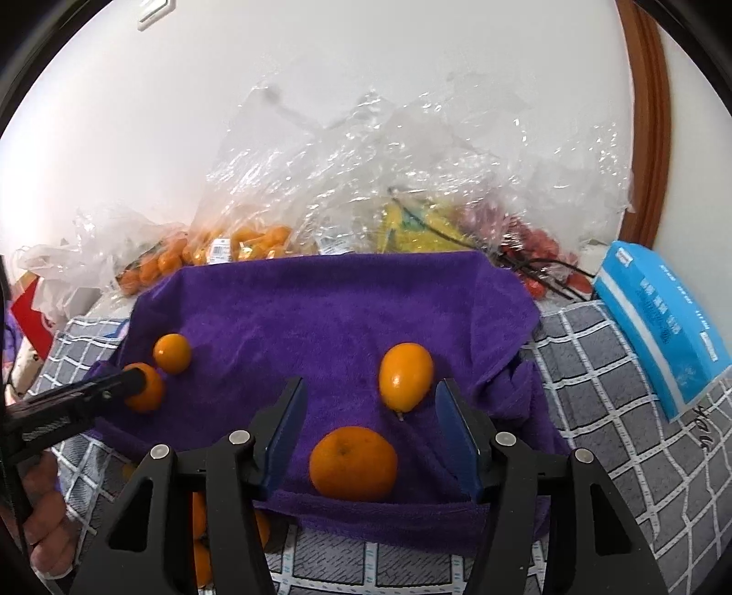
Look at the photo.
Q: Estimate the true distance between the point at (x=363, y=106) and the point at (x=428, y=105). (Unit: inches)
A: 6.4 in
Q: The point at (x=140, y=396) is how far from the camera? (Unit: inches)
A: 6.1 in
Q: hey which is further back, the point at (x=192, y=295) or the point at (x=205, y=356)
A: the point at (x=192, y=295)
Q: What's the distance to the point at (x=363, y=106) from the camera position? (Unit: inches)
A: 11.4 in
Q: Depth to the point at (x=228, y=259), please. (Unit: inches)
A: 12.2 in
